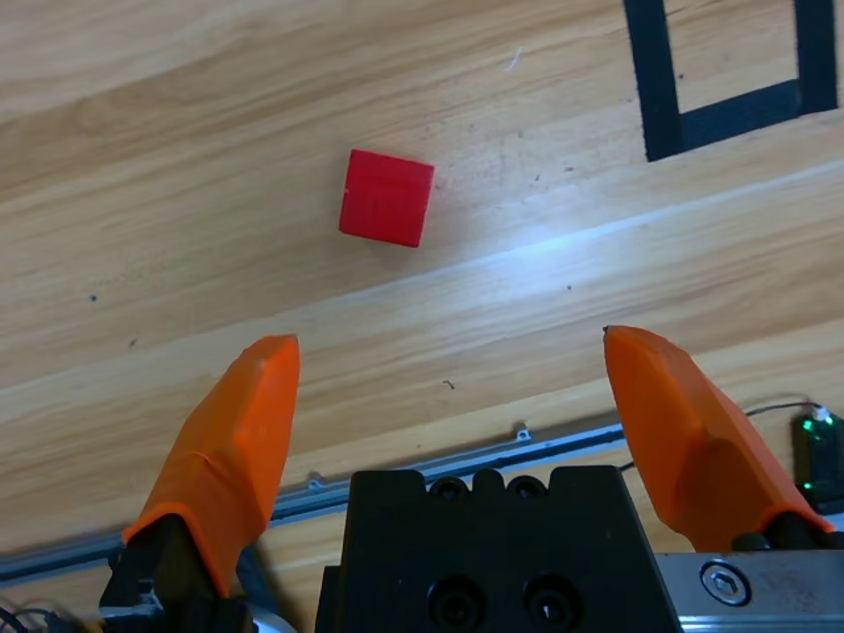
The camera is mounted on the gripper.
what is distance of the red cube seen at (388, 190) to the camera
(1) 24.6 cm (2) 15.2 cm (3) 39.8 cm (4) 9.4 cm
1
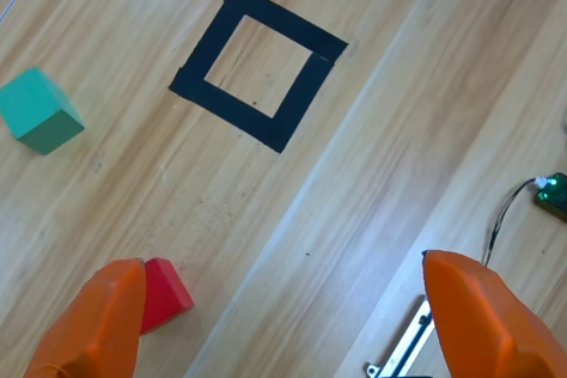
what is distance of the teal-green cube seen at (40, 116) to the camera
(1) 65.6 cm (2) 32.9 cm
2
